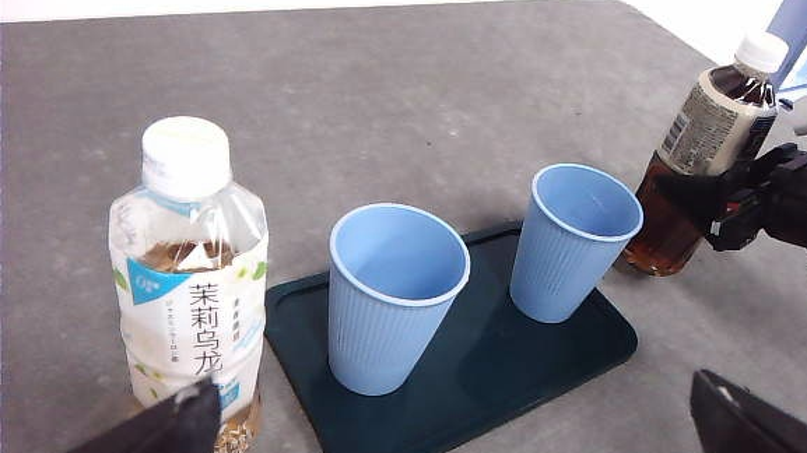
Input: Operator question: is the bottle located at column 188, row 232 on the right of the gripper?
Output: No.
Input: In the camera's picture, would you move the gripper up or down to point at the white cap located at column 185, row 147?
Output: Up.
Input: Suppose you drive the end effector forward by 8.9 in. Would you still come up short of the bottle located at column 188, row 232?
Output: No.
